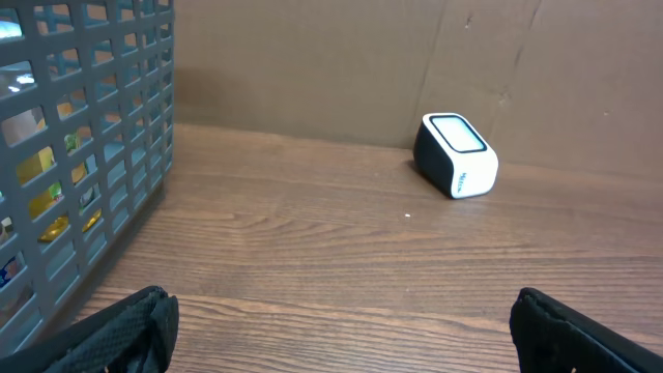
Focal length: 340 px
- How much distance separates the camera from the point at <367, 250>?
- 0.373 m.
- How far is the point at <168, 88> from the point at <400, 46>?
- 0.369 m.
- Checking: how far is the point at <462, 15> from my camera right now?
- 0.522 m.
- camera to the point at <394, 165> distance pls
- 0.569 m.
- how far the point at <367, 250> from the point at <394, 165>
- 0.232 m.
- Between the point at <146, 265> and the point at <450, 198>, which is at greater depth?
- The point at <450, 198>.
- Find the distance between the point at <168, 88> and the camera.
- 0.345 m.
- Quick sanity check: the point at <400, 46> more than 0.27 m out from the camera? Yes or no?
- Yes.
